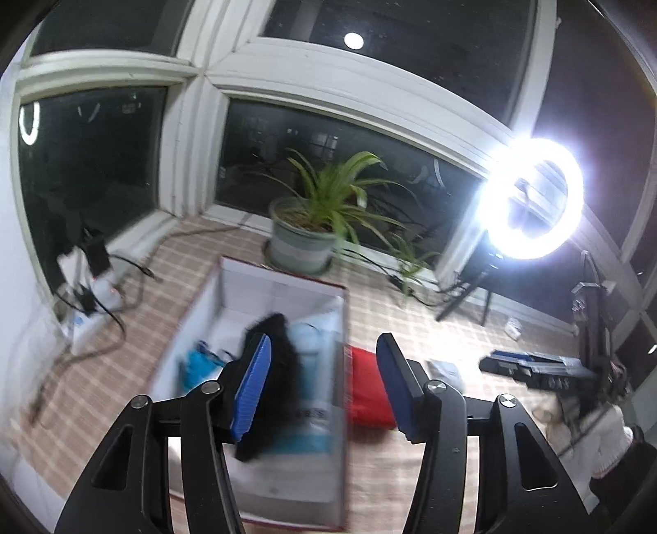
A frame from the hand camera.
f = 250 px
Camera distance of the point at column 153, row 184 (centimeters)? Tell me briefly.
Looks like 47 cm.

Can you tell how far the point at column 398, row 104 is from the camera (centimeters)? Tell me briefly.
About 40 cm.

please estimate depth for the point at column 429, row 291
Measure in centimeters. Tell me briefly.
62 cm.

In this picture, how far from the camera is the point at column 448, row 155 (centimeters)? Answer in a sentence.
It's 45 cm away.

How far off is the point at column 272, row 178 from whoever took this picture (centimeters)? Tell me briefly.
Maybe 57 cm.

